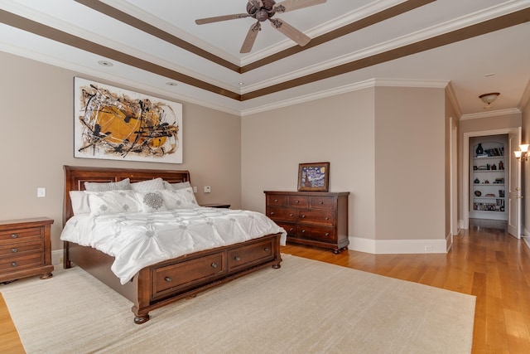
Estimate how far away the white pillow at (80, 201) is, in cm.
351.0
